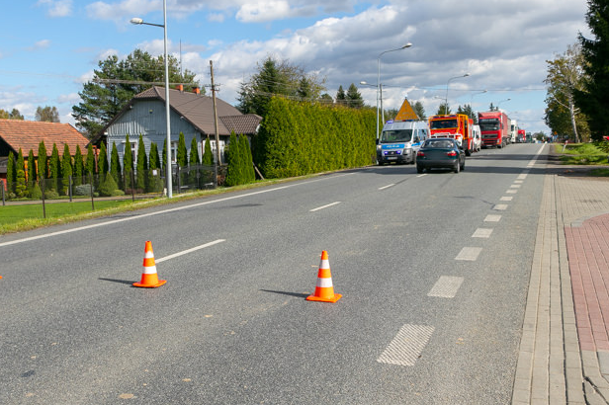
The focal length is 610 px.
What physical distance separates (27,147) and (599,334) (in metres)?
54.5

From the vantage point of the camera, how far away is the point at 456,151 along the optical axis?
28.2 meters

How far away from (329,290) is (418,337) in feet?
4.78

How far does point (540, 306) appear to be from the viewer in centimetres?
669

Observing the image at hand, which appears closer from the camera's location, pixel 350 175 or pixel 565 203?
pixel 565 203

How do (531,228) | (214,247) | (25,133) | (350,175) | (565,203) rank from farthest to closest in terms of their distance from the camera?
(25,133) > (350,175) > (565,203) > (531,228) > (214,247)

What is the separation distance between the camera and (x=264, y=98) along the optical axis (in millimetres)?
79549

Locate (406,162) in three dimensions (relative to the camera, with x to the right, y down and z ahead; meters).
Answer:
(6.61, -2.61, 40.69)

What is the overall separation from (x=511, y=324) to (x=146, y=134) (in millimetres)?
47271

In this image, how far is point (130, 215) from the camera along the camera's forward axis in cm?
1591

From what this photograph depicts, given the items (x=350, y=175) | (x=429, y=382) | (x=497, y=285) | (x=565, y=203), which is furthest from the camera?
(x=350, y=175)

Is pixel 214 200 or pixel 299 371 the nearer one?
pixel 299 371

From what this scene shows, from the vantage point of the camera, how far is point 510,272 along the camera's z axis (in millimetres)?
8433

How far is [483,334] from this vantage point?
5771 mm

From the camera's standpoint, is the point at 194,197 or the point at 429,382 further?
the point at 194,197

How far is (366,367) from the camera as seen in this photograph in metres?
4.80

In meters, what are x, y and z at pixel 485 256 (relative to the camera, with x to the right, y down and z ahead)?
(2.72, 0.81, 9.50)

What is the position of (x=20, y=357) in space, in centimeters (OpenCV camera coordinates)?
(-232, 126, 487)

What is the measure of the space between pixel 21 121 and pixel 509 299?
190 feet

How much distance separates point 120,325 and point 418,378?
2.86m

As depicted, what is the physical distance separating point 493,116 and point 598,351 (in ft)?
209

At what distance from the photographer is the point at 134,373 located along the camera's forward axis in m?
4.56

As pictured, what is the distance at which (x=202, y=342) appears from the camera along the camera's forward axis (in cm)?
532
